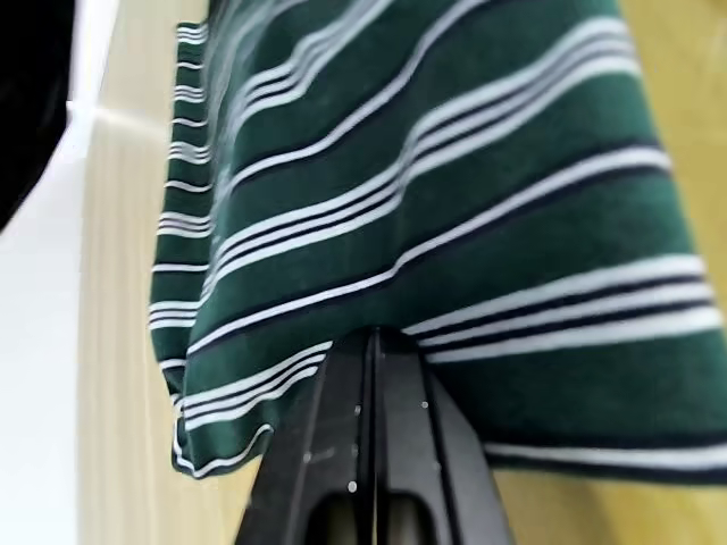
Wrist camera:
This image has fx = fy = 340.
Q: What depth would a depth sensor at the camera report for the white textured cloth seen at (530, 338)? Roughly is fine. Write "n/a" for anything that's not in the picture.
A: n/a
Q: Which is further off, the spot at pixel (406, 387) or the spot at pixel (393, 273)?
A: the spot at pixel (393, 273)
